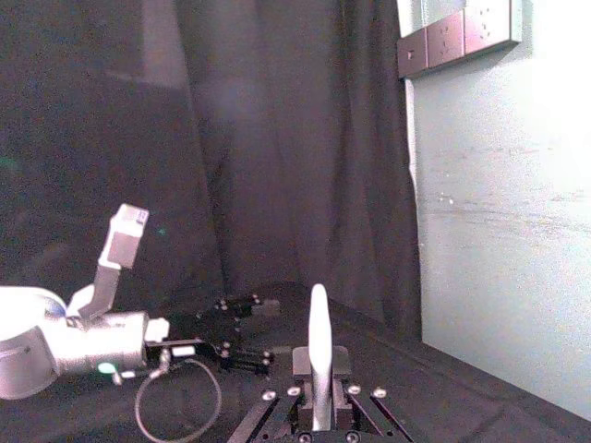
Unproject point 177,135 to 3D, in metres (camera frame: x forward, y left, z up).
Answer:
(0.750, 0.242, 0.180)

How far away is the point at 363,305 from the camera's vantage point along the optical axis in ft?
3.062

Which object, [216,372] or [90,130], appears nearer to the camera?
[216,372]

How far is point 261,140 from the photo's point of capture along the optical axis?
81.7 cm

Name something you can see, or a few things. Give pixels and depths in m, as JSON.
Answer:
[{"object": "handle", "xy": [319, 346], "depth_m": 0.166}]

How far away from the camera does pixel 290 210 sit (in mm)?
870

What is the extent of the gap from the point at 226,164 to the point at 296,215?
20.4 centimetres

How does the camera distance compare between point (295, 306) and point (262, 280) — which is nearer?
point (295, 306)

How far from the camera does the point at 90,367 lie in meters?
0.351

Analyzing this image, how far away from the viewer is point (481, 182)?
0.743 m

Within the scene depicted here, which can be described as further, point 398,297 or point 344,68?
point 398,297

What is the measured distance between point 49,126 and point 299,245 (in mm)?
567

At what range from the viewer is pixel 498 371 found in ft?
2.557

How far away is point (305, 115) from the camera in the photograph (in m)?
0.831

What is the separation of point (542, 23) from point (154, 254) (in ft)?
2.741

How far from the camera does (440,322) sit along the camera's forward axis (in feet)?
2.915

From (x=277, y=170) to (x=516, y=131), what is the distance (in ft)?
1.593

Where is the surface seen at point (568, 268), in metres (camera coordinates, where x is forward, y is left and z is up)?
(0.633, -0.481, -0.081)
